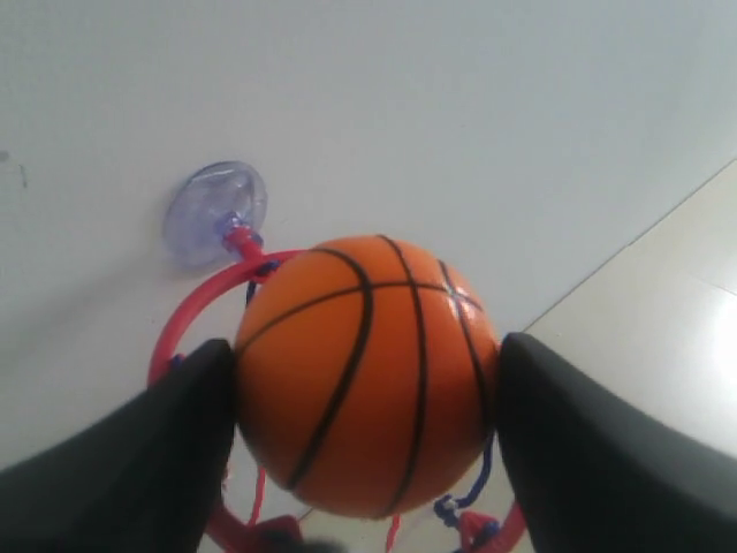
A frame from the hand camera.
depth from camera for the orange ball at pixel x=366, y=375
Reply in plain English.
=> About 0.101 meters from the camera.
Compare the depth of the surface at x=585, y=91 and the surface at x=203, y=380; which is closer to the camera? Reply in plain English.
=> The closer one is the surface at x=203, y=380.
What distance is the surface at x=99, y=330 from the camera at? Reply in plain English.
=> It's 0.171 meters away.
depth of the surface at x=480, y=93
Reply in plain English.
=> Estimated at 0.267 meters.
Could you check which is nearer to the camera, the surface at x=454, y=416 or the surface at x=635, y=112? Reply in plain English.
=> I'd say the surface at x=454, y=416.
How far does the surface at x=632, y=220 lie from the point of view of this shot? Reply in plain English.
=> Around 0.652 meters.
